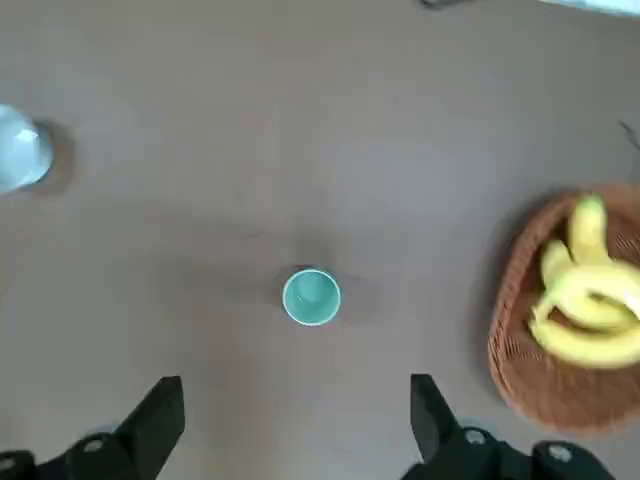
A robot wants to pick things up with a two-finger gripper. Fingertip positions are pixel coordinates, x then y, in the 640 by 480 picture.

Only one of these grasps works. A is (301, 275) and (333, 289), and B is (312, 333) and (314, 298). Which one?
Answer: B

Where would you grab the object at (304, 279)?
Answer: [[281, 296], [342, 307]]

